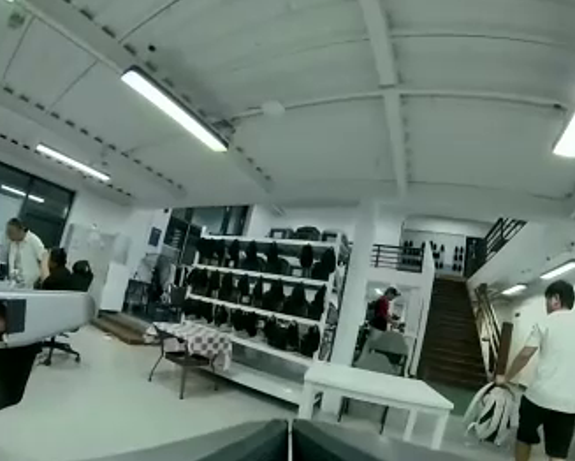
Query: What's the camera depth reading for the point at (333, 245)? Use meters.
Result: About 2.81 m.
Query: How far away does the point at (67, 389) sit from the point where this was shot? Use meters.
Result: About 1.72 m.
Query: camera to the point at (340, 73) distance pls
Use meters.
Result: About 2.08 m.
Query: What's the spatial distance between the point at (333, 245) and the point at (292, 73)? Use meters.
Result: About 1.68 m.
Query: When you look at this photo, can you tell me which of the two, the point at (401, 164) or the point at (292, 73), is positioned farther away from the camera that took it?
Result: The point at (401, 164).
Query: Quick one: depth of the point at (122, 117)? Use meters.
Result: About 3.04 m.
Query: If I'm looking through this camera, how far away is the point at (99, 389)? Use meters.
Result: About 1.93 m.
Query: If you measured straight from the point at (67, 389) to the point at (340, 73) with a ruler, what would you get? Use meters.
Result: About 3.62 m.
